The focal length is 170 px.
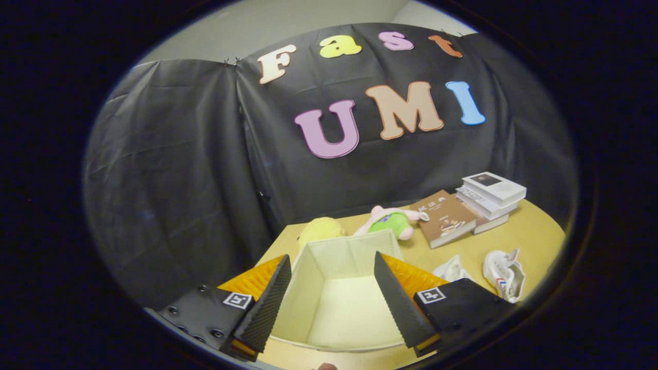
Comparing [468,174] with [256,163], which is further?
[256,163]

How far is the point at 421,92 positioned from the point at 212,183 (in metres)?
1.243

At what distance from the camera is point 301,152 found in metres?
0.895

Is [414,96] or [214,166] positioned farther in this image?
[214,166]

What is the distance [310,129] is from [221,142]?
549mm

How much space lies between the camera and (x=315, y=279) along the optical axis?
335mm

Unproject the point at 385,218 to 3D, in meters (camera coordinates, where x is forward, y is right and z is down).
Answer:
(0.475, 0.156, 0.092)

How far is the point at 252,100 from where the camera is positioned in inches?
33.20

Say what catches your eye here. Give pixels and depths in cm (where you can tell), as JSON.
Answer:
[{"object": "tan table", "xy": [534, 234]}, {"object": "green plush toy", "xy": [393, 222], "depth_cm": 45.8}, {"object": "storage box", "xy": [336, 288], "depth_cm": 35.0}]

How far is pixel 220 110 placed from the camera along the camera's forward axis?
781mm

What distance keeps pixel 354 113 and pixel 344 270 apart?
2.593 feet

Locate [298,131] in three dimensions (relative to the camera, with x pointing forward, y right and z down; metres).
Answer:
(0.856, -0.186, -0.377)

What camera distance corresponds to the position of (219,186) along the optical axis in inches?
30.67

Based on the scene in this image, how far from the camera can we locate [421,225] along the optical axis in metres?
0.499

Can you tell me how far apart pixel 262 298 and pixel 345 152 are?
83.9cm

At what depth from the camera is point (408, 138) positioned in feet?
2.484

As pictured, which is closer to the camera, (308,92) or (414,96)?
(414,96)

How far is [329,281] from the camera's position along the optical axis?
0.377m
